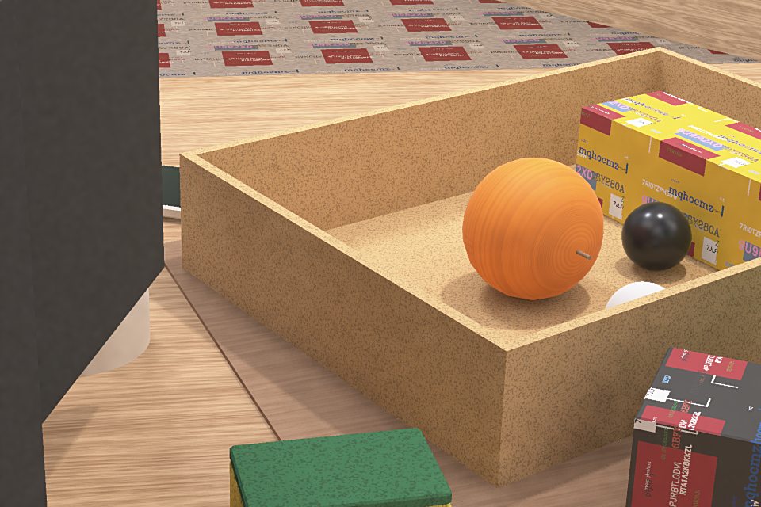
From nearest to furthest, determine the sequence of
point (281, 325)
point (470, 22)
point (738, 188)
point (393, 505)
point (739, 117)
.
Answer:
point (393, 505), point (281, 325), point (738, 188), point (739, 117), point (470, 22)

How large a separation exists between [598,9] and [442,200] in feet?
12.324

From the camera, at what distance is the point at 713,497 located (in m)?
0.749

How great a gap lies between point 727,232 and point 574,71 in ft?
0.641

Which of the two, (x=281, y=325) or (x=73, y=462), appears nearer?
(x=73, y=462)

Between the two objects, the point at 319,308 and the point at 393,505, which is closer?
the point at 393,505

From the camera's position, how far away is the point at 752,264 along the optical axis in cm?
87.5

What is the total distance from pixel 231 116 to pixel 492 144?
239mm

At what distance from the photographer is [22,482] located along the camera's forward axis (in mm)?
632

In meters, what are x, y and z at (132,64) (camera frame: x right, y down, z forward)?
(-0.116, -0.088, 0.783)

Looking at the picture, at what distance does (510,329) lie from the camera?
95.7 centimetres

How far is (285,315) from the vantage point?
0.937 m

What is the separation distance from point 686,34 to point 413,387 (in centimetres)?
392.9

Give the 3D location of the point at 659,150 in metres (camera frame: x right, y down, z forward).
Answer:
(0.176, -0.065, 1.055)

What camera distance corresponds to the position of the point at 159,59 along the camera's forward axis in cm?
438.3

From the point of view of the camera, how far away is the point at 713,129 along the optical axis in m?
1.077

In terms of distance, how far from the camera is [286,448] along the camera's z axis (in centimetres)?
76.4
